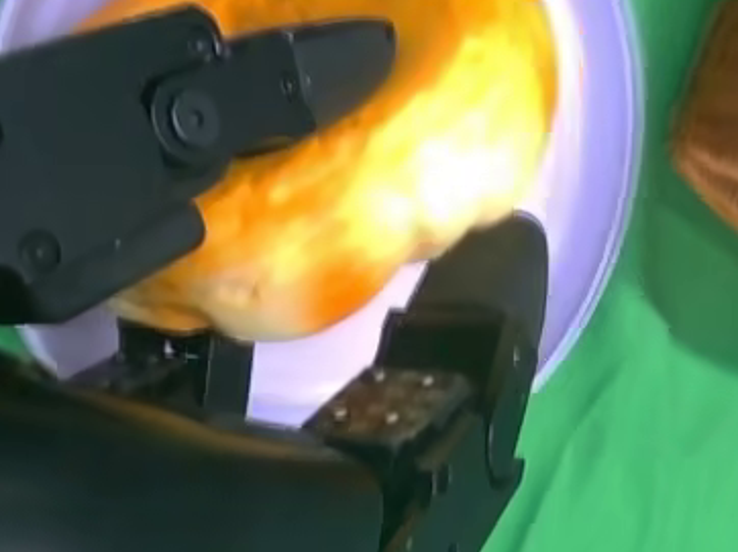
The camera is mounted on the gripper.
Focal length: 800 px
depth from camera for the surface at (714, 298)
~34.2 cm.
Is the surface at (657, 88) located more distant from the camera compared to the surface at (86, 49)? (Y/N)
Y.
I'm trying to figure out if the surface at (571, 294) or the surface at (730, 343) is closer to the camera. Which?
The surface at (571, 294).
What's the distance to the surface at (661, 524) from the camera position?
~35.7 cm.
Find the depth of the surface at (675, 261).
~32.3 cm.
